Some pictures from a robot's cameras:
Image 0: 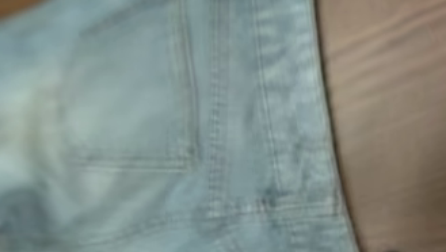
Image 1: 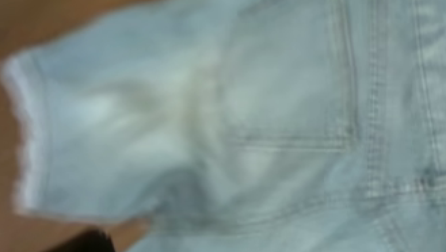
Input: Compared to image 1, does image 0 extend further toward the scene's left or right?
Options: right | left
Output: right
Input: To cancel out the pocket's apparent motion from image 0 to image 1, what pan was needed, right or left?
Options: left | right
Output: right
